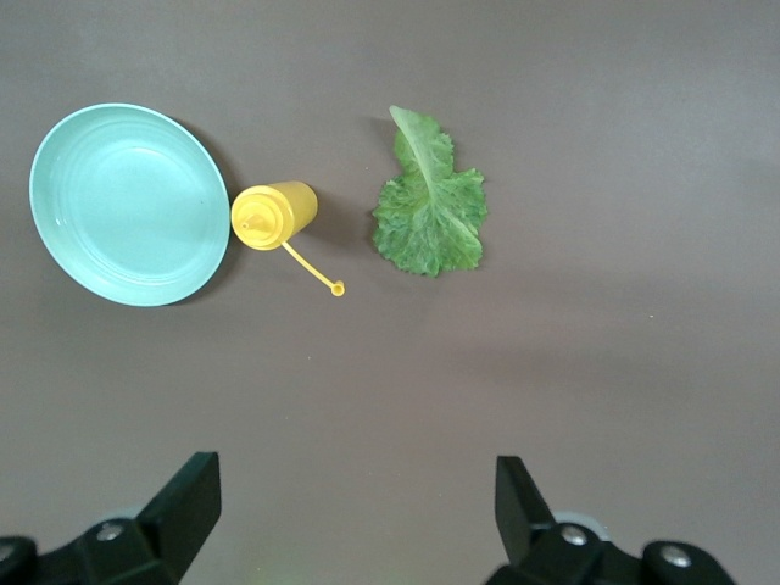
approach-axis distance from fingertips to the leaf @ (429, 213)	31.8 centimeters
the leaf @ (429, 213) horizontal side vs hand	right
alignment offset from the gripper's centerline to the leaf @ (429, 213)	5.0 centimeters right; 10.4 centimeters up
